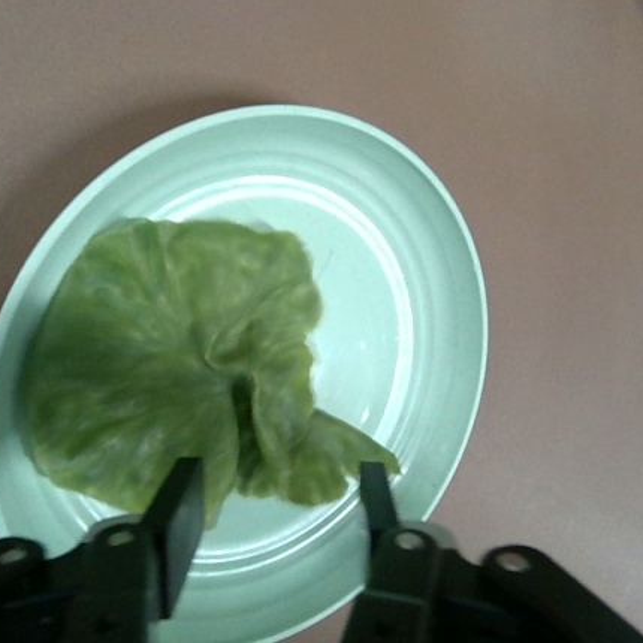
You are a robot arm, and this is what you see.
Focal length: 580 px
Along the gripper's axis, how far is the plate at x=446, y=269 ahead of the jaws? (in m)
0.09 m
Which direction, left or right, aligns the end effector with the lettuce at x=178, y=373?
Left
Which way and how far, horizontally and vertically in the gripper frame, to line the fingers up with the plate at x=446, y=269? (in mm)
Right 65 mm; up 64 mm
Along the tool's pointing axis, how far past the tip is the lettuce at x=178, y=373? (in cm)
3 cm
